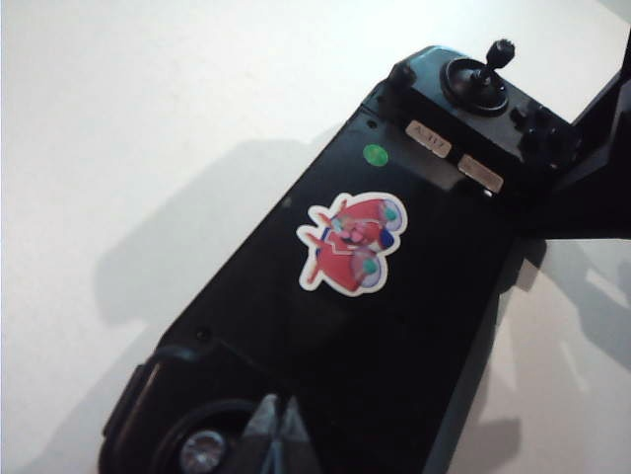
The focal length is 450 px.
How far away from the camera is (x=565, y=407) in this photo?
0.183 metres

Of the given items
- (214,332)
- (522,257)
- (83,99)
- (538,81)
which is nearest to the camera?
(214,332)

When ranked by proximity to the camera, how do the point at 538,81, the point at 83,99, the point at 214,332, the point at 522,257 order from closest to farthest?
the point at 214,332 < the point at 83,99 < the point at 522,257 < the point at 538,81

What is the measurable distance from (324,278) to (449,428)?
7.5 centimetres

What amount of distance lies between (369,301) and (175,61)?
13.3 centimetres

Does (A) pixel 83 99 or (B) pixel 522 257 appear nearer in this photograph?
(A) pixel 83 99

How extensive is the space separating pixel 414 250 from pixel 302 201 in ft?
0.137

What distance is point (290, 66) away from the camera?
21.3cm

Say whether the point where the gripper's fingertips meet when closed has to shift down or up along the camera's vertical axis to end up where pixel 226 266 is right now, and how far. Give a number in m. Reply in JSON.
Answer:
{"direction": "up", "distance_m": 0.030}

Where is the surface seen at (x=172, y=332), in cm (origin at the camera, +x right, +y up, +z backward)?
(-4.0, -2.4, -11.7)

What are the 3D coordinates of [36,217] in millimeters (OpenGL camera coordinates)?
(-92, 7, -145)

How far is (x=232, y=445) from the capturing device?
0.336ft

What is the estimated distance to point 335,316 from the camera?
0.133 m

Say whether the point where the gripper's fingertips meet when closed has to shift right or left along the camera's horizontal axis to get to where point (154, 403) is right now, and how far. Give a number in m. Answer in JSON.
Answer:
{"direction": "left", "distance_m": 0.029}

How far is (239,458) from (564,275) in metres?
0.190

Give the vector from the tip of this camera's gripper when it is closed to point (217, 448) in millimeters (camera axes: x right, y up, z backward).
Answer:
(-15, -9, -6)

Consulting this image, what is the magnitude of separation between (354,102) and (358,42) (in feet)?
0.137

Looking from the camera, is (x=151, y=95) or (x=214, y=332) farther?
(x=151, y=95)

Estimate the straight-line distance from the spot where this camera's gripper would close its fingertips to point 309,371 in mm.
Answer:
28

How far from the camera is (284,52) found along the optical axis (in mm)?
216

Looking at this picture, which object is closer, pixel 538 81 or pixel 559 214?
pixel 559 214

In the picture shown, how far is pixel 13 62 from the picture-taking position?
0.542 feet

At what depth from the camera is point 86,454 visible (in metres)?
0.123

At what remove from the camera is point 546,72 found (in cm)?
28.8

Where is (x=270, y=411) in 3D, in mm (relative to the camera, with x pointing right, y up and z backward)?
(-11, -35, -92)

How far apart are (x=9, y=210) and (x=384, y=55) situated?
7.32 inches

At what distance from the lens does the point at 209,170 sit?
0.572ft
